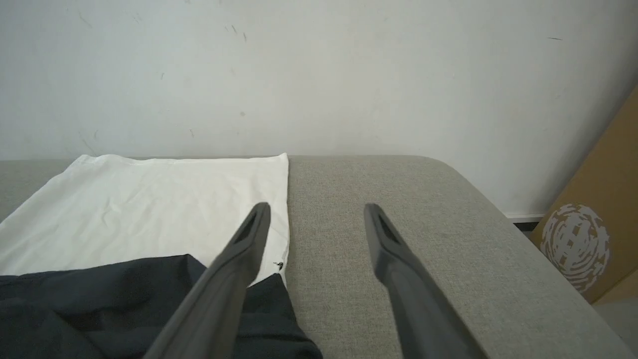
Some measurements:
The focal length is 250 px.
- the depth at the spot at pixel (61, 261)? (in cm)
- 23.3 centimeters from the camera.
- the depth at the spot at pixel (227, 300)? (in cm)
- 6.7 centimeters from the camera.
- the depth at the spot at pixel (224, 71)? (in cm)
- 49.8 centimeters from the camera.
